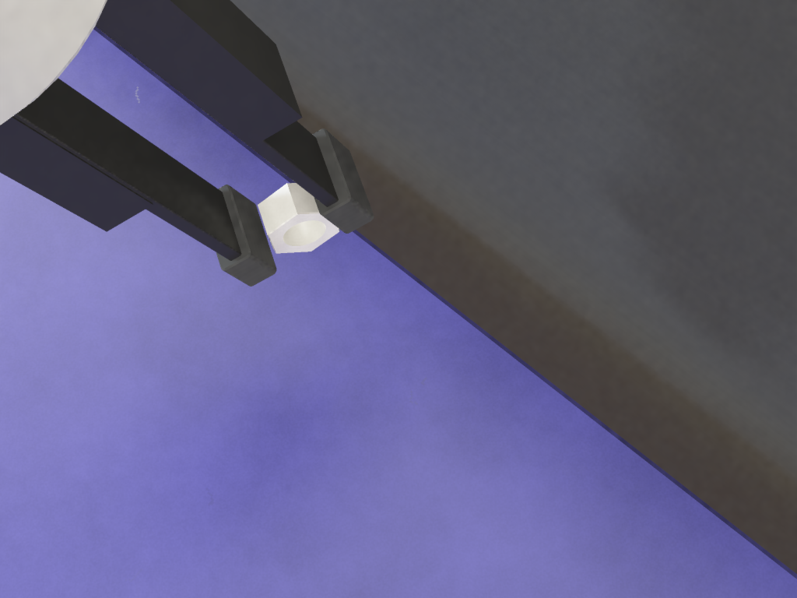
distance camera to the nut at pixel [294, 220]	33.0 centimeters
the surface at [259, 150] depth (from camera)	28.7 centimeters
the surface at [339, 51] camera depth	41.3 centimeters
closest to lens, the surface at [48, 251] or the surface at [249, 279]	the surface at [249, 279]
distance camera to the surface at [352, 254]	42.9 centimeters
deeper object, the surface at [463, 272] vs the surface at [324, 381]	the surface at [463, 272]
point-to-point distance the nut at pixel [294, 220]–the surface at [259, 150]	4.5 centimeters
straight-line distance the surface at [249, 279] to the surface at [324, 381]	8.6 centimeters
